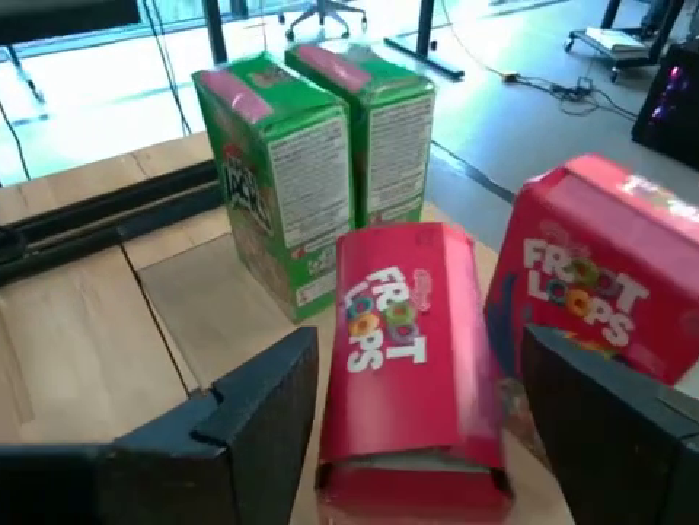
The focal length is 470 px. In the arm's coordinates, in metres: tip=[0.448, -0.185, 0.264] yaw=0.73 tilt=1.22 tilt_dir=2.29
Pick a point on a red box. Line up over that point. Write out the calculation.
Red box: pixel (407, 350)
Where the gripper would land: (426, 343)
Gap right in the image ≈ -0.005 m
Gap up in the image ≈ -0.007 m
Image right, in the arm's axes = (cos(yaw), sin(yaw)) = (cos(0.73), sin(0.73)) = (0.745, 0.667)
Image up, in the arm's axes = (-sin(yaw), cos(yaw)) = (-0.667, 0.745)
Move = gap right × image right + gap up × image up = -0.005 × (0.745, 0.667) + (-0.007) × (-0.667, 0.745) = (0.001, -0.009) m
New position = tip + move = (0.448, -0.185) + (0.001, -0.009) = (0.449, -0.194) m
Length of the move = √(0.001² + (-0.009)²) = 0.009 m
Already lined up (within 0.02 m)? 0.009 < 0.02, so yes
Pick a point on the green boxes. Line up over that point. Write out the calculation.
Green boxes: pixel (313, 174)
Where the gripper would land: (426, 343)
Gap right in the image ≈ -0.039 m
Gap up in the image ≈ 0.110 m
Image right, in the arm's axes = (cos(yaw), sin(yaw)) = (cos(0.73), sin(0.73)) = (0.745, 0.667)
Image up, in the arm's axes = (-sin(yaw), cos(yaw)) = (-0.667, 0.745)
Move = gap right × image right + gap up × image up = -0.039 × (0.745, 0.667) + 0.110 × (-0.667, 0.745) = (-0.102, 0.056) m
New position = tip + move = (0.448, -0.185) + (-0.102, 0.056) = (0.346, -0.129) m
Length of the move = √((-0.102)² + 0.056²) = 0.116 m
Already lined up (within 0.02 m)? 0.116 ≥ 0.02, so no
